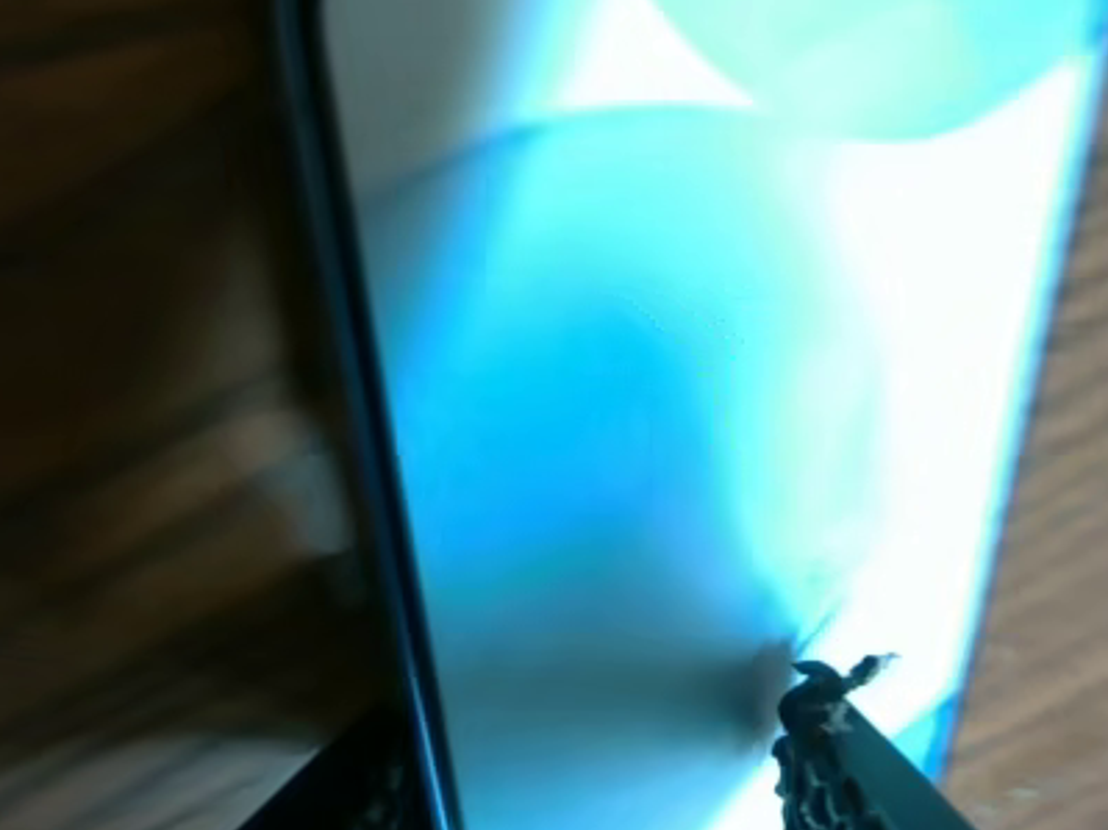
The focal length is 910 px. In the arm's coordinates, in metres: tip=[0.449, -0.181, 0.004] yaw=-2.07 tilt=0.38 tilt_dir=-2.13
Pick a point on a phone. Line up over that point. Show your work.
Phone: pixel (695, 142)
Going straight down, the gripper lands at: (565, 737)
Error right in the picture ≈ 0.010 m
Error up in the picture ≈ 0.060 m
Picture right, in the arm's axes = (cos(yaw), sin(yaw)) = (cos(-2.07), sin(-2.07)) = (-0.479, -0.878)
Picture up, in the arm's axes = (-sin(yaw), cos(yaw)) = (0.878, -0.479)
Move = error right · picture right + error up · picture up = 0.010 · (-0.479, -0.878) + 0.060 · (0.878, -0.479) = (0.048, -0.038) m
Goal = tip + move = (0.449, -0.181) + (0.048, -0.038) = (0.497, -0.219) m
Length of the move = √(0.048² + (-0.038)²) = 0.061 m
Lined up already (within 0.02 m)? 0.061 ≥ 0.02, so no
